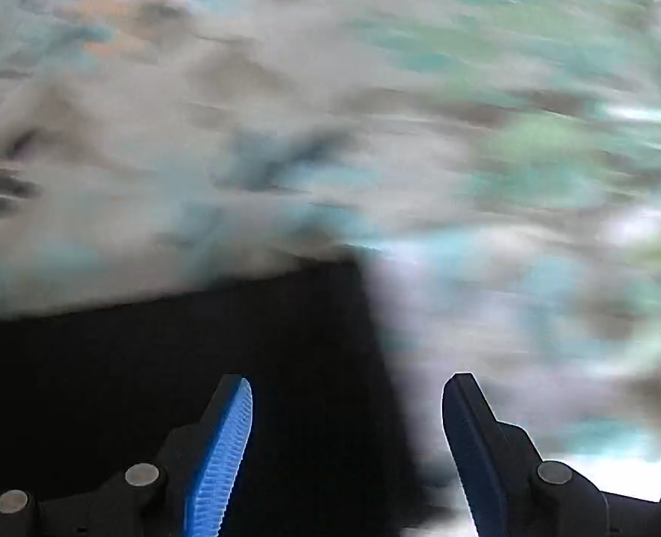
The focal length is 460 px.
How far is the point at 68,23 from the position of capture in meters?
0.320

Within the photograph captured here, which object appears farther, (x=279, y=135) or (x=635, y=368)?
(x=279, y=135)

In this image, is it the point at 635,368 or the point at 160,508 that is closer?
the point at 160,508

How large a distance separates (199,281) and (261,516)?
11.2 centimetres

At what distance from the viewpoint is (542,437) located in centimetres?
17.9

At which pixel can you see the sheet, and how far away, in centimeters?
(412, 90), 26.1 centimeters

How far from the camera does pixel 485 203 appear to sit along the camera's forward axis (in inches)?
8.95

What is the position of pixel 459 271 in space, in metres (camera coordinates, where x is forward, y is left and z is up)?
(0.213, -0.061, -0.001)

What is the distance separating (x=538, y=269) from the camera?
0.212m

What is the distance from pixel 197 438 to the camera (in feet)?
0.298

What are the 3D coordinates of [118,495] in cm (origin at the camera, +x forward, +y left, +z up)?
(6.9, 3.8, -4.1)

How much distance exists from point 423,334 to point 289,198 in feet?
0.315

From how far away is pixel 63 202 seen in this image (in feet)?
0.796

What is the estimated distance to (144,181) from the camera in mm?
245

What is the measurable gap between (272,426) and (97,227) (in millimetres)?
147

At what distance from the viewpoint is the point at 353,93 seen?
0.860 ft

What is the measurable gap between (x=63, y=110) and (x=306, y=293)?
22.9 cm

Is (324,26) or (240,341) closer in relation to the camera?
(240,341)
